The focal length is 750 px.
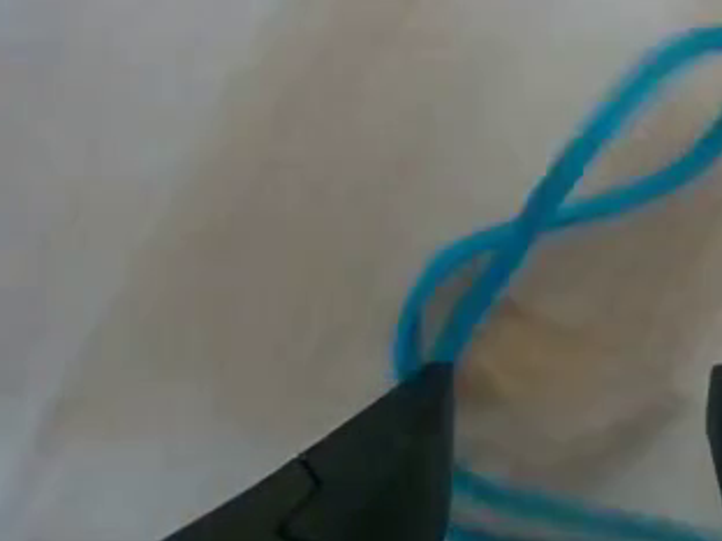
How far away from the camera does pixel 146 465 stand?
111 millimetres

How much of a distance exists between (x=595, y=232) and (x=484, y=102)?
24 mm

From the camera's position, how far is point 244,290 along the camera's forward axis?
10.3 cm

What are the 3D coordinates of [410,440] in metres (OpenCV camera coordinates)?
(0.005, 0.018, 0.081)

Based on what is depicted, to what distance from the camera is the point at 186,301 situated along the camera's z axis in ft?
0.34

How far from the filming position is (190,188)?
99 millimetres

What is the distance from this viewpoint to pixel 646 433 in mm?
112

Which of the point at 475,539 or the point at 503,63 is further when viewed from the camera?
the point at 475,539

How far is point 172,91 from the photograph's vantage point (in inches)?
3.76

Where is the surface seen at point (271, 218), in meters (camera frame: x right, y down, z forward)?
(-0.011, -0.007, 0.101)

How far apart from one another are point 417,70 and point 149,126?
3.3 cm

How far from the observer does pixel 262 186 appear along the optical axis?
9.9 cm

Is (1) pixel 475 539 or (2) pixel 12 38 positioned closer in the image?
(2) pixel 12 38

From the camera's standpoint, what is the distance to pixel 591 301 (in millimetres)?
105

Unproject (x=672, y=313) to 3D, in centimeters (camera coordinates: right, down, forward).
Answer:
(4.6, 0.6, 10.6)

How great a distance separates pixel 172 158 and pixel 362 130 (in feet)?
0.08

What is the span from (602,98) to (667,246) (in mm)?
24

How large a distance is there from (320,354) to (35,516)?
4.4 centimetres

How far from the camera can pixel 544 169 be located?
0.10 meters

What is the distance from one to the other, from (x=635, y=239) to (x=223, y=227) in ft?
0.18
